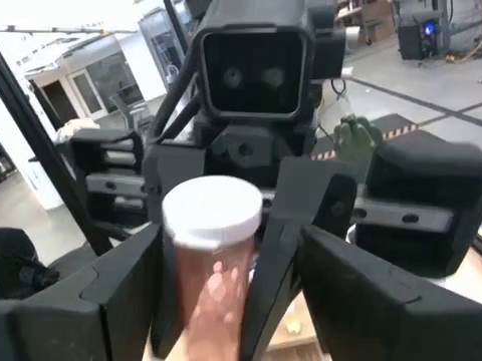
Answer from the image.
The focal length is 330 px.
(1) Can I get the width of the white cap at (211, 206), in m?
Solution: 0.026
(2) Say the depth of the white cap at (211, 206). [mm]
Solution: 87
